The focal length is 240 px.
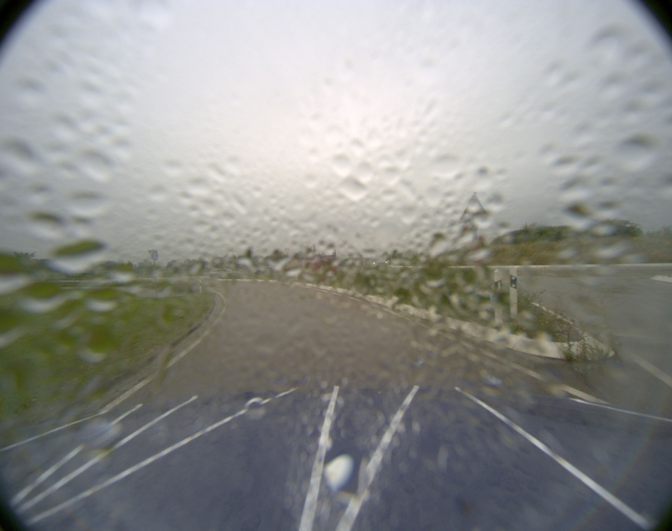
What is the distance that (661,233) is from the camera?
21.4 metres

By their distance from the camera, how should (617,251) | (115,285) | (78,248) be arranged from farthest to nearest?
1. (115,285)
2. (617,251)
3. (78,248)

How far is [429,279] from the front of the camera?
1134 centimetres

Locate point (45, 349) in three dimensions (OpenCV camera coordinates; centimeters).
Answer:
(-693, 193, 561)

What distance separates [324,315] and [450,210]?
4.82 meters

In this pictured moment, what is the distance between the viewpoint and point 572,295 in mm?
8060

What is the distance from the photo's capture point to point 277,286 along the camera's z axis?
61.3 ft

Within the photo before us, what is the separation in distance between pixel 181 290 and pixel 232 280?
11.2m

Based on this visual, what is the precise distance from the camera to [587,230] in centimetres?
2954

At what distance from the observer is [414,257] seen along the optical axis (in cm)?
3224

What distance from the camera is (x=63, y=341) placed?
6249 mm

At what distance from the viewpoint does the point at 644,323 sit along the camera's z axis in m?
5.02

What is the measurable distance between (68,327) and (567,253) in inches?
1192

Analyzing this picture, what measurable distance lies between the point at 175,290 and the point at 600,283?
26.2 m

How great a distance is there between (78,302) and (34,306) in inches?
81.4

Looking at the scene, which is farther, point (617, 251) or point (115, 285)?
point (115, 285)

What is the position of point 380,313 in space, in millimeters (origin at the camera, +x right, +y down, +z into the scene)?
(1371, 1430, 7473)

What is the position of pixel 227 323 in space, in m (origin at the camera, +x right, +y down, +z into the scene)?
(-3.59, 1.82, 7.69)

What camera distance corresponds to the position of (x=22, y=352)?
5.41 meters

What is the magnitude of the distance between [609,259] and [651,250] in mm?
3214

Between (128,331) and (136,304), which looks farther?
(136,304)

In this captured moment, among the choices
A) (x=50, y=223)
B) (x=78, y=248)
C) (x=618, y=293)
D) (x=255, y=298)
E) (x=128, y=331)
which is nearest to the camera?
(x=50, y=223)

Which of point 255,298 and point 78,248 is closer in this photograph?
point 78,248
